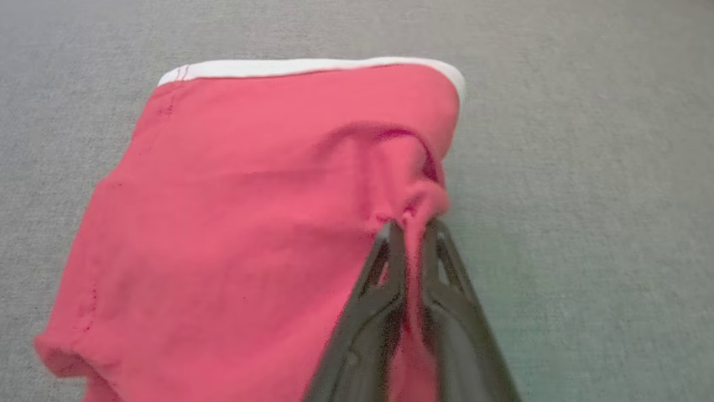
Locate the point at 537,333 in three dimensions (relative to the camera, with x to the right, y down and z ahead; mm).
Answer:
(88, 65, 194)

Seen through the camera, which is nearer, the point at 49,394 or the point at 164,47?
the point at 49,394

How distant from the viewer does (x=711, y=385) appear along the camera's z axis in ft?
0.575

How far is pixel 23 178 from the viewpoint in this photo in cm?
26.9

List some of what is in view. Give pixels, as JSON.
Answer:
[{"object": "folded red shorts", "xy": [246, 196]}]

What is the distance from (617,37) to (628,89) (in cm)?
6.1

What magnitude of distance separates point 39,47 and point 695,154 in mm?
483

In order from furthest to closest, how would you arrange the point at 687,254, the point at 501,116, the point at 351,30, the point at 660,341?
the point at 351,30 → the point at 501,116 → the point at 687,254 → the point at 660,341

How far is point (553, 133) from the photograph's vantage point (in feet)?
0.860

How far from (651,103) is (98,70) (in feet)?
1.307

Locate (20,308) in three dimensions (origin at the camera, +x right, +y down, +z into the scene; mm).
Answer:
(-167, 54, 221)

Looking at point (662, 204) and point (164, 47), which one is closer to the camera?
point (662, 204)

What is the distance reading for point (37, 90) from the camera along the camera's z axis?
31.1 cm

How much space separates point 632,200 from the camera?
230mm

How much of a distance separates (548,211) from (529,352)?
0.270ft

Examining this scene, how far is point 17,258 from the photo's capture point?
0.237 meters

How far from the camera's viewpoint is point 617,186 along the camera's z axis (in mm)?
236

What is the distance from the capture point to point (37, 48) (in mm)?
337
